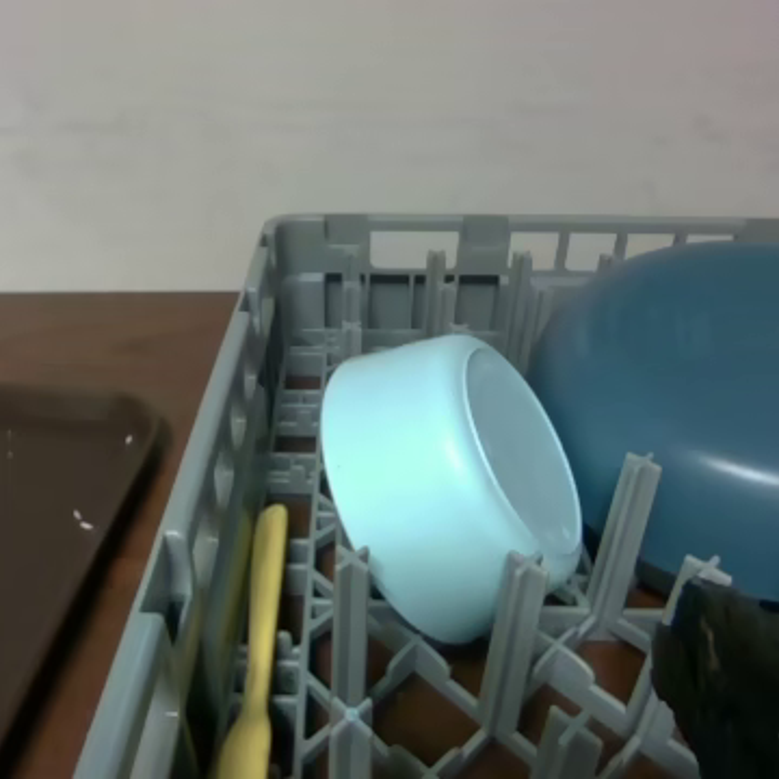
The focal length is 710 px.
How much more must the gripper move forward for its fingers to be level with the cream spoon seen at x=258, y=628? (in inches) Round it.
5 in in the pointing direction.

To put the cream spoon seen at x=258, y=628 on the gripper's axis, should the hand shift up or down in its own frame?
You'd move down.

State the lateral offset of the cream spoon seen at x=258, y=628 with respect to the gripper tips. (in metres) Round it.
Roughly 0.02 m to the left.

